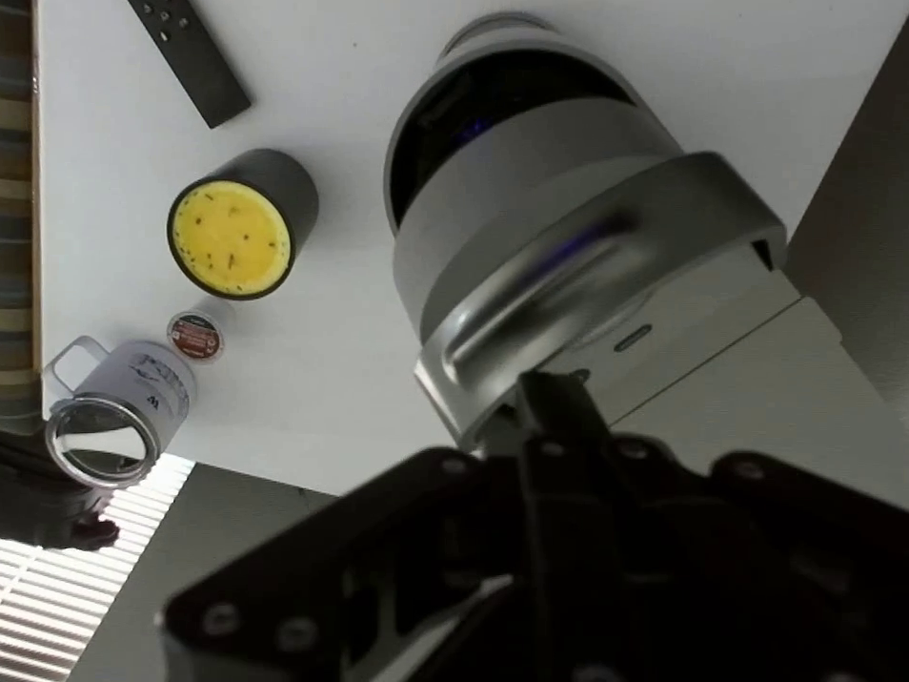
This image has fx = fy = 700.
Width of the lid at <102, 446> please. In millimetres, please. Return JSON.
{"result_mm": 88}
